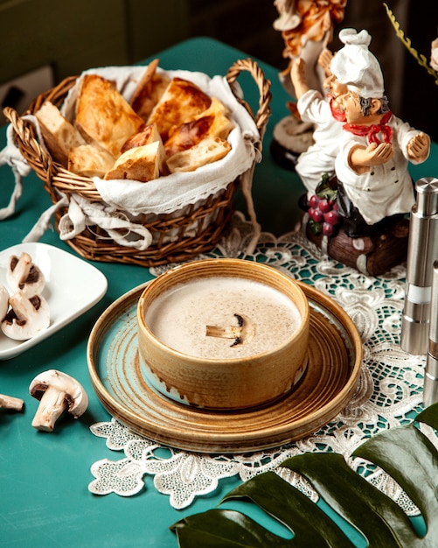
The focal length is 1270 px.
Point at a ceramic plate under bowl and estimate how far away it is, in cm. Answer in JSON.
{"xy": [226, 425], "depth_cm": 100.7}
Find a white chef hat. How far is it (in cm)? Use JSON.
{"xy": [358, 65], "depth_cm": 105.1}
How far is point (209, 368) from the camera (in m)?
0.985
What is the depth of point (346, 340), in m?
1.096
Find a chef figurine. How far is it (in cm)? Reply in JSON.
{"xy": [365, 169], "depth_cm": 111.0}
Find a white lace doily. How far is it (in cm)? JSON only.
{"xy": [341, 434], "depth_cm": 101.3}
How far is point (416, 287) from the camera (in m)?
1.051
